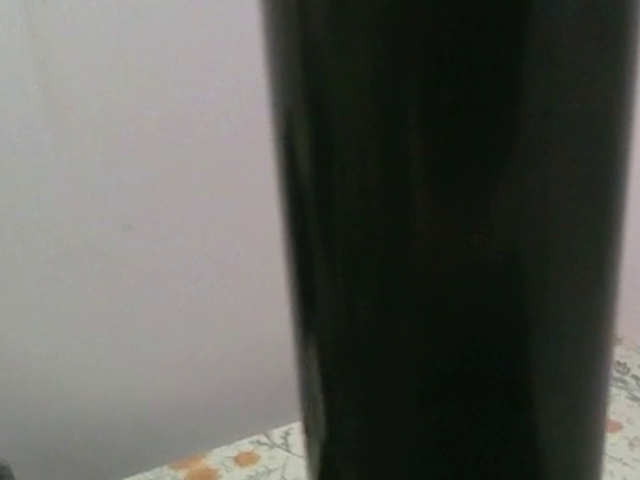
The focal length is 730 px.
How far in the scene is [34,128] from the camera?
0.581m

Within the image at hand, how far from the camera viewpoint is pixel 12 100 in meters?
0.572

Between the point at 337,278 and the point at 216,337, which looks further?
the point at 216,337

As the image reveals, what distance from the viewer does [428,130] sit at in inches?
2.04

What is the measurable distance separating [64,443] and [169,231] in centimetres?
20.7

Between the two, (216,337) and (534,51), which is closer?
(534,51)

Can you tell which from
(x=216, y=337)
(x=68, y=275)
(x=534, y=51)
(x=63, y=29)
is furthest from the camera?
(x=216, y=337)

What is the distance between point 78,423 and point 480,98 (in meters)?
0.670

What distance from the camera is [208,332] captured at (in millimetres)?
672

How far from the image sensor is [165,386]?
2.216ft

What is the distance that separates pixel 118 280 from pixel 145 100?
0.495 ft

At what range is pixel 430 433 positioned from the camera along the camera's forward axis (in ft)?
0.198

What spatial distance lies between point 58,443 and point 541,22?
0.684 m

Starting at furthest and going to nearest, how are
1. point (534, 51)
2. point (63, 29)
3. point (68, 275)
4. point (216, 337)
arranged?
point (216, 337) → point (68, 275) → point (63, 29) → point (534, 51)

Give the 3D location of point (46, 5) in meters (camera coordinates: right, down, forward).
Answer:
(-0.191, -0.168, 0.558)

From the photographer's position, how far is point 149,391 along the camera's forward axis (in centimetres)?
67.2

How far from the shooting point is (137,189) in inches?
24.22

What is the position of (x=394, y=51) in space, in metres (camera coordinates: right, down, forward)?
(0.005, -0.013, 0.050)

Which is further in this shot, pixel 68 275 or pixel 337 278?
pixel 68 275

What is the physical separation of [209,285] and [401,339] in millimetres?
609

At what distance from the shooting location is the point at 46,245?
0.610m

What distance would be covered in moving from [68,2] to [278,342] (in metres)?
0.332

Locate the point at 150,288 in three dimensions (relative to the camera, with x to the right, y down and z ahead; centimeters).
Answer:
(-13.8, 4.1, 64.4)
